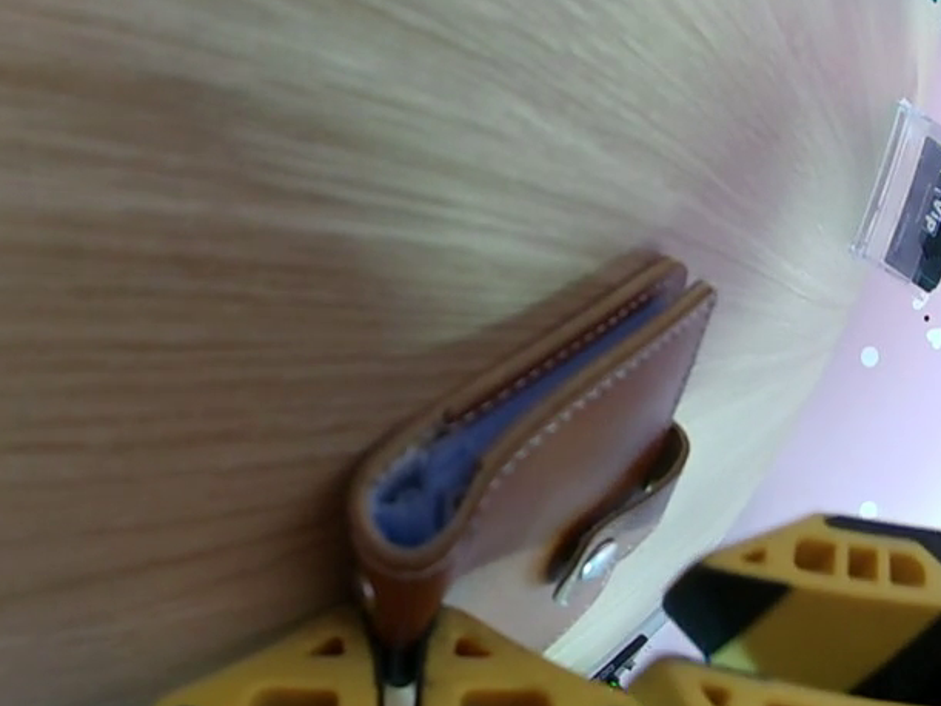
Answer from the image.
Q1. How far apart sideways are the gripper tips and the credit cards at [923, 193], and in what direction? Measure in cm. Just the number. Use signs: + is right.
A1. 34.2

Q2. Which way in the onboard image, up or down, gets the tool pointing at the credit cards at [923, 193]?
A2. up

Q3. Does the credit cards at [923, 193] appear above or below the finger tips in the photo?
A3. above

